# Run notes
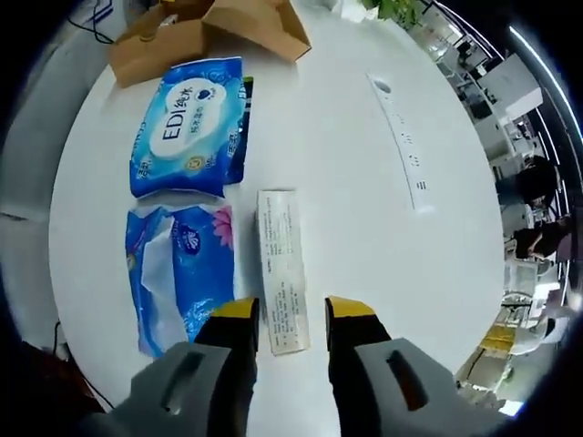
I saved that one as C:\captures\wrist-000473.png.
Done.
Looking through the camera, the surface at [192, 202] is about 17 centimeters away.
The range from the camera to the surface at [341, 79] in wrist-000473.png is 26 centimeters.
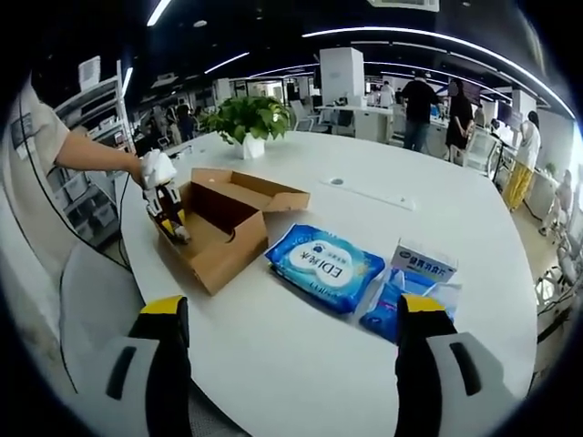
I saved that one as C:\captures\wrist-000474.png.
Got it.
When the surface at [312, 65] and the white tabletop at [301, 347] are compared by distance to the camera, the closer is the white tabletop at [301, 347].
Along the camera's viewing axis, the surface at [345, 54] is 374 centimeters out.
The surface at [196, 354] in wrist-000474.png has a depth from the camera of 20 centimeters.
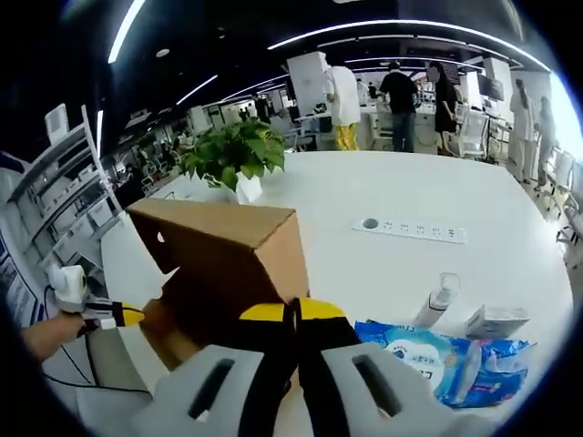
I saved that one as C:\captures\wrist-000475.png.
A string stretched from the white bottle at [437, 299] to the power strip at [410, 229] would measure 26 centimeters.
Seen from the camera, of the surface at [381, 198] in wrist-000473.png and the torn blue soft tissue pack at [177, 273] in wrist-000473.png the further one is the surface at [381, 198] in wrist-000473.png.
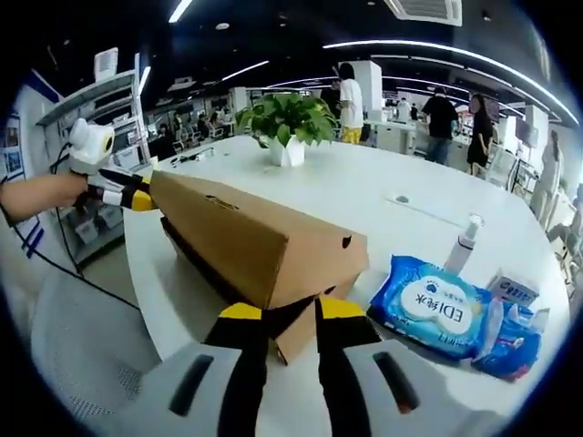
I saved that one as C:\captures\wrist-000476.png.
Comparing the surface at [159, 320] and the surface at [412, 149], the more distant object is the surface at [412, 149].
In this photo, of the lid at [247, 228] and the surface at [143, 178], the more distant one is the surface at [143, 178].
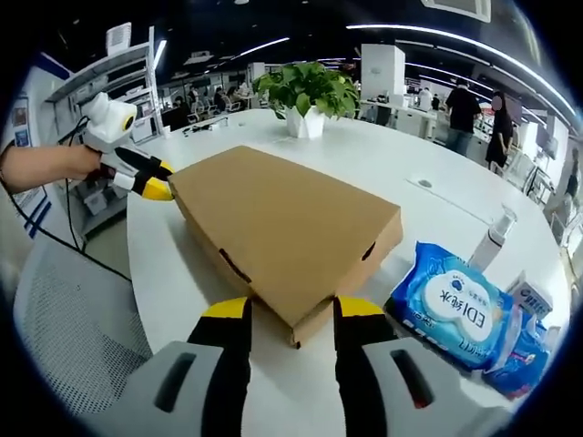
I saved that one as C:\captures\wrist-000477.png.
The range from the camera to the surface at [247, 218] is 16 centimeters.
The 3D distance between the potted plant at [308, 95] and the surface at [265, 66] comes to 654 centimeters.
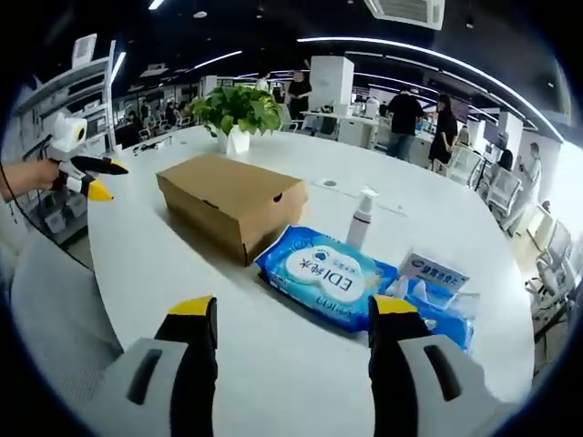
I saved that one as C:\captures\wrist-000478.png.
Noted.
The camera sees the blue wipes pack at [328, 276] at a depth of 23 centimeters.
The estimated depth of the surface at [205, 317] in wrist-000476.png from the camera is 22 centimeters.
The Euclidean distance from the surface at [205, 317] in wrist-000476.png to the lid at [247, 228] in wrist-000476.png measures 20 centimeters.
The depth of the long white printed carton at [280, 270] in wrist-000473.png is 12 centimeters.
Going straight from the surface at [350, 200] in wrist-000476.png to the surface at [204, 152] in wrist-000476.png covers 96 centimeters.
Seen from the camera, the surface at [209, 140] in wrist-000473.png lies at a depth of 15 centimeters.
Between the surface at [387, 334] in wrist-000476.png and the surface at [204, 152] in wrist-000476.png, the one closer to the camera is the surface at [387, 334] in wrist-000476.png.
